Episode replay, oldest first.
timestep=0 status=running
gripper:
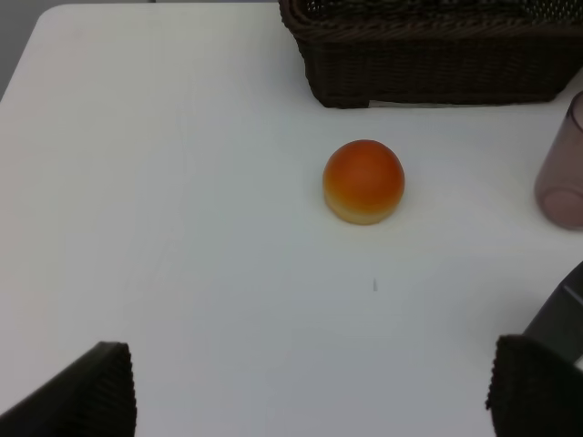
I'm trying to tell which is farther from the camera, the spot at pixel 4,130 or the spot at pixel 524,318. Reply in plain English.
In terms of distance to the camera, between the spot at pixel 4,130 and the spot at pixel 524,318 the larger belongs to the spot at pixel 4,130.
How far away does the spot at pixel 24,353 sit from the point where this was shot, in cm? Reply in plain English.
The depth at the spot at pixel 24,353 is 38.6 cm.
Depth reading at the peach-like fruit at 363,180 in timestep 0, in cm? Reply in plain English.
The picture puts the peach-like fruit at 363,180 in timestep 0 at a depth of 42.3 cm.
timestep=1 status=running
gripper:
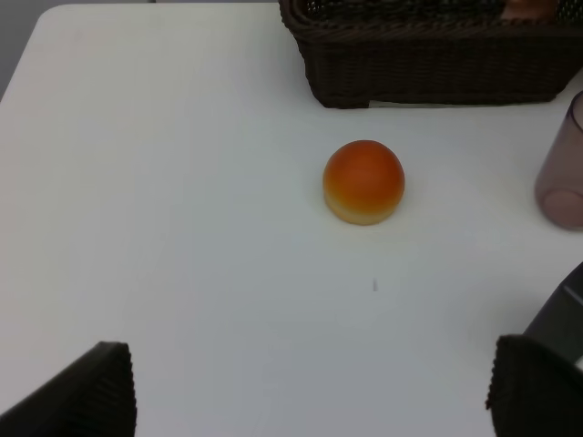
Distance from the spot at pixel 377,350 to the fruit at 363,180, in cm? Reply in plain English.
In the real scene, the fruit at 363,180 and the spot at pixel 377,350 are separated by 12.6 cm, point to point.
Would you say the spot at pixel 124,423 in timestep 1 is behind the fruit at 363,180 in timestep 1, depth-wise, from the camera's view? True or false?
False
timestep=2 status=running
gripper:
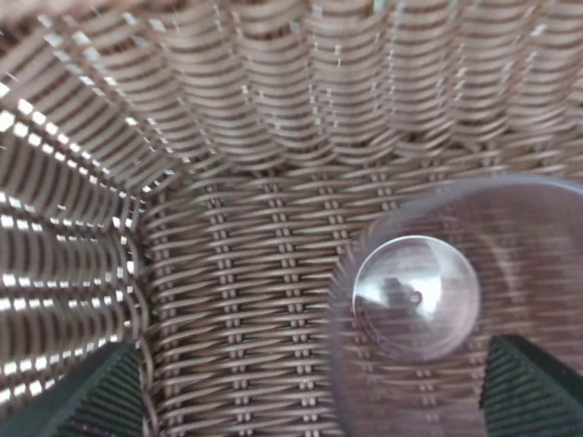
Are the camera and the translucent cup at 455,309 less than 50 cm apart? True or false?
True
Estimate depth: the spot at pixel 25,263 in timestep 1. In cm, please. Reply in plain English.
The spot at pixel 25,263 in timestep 1 sits 42.8 cm from the camera.
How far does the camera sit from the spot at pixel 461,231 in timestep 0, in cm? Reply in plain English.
The camera's distance to the spot at pixel 461,231 in timestep 0 comes out to 45.0 cm.
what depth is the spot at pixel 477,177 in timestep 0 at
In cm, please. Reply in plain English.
The spot at pixel 477,177 in timestep 0 lies at roughly 48.2 cm from the camera.
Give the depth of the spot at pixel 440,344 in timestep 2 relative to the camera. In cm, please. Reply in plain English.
The range from the camera to the spot at pixel 440,344 in timestep 2 is 21.3 cm.
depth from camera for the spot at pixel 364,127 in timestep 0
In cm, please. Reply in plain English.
Seen from the camera, the spot at pixel 364,127 in timestep 0 lies at a depth of 51.6 cm.
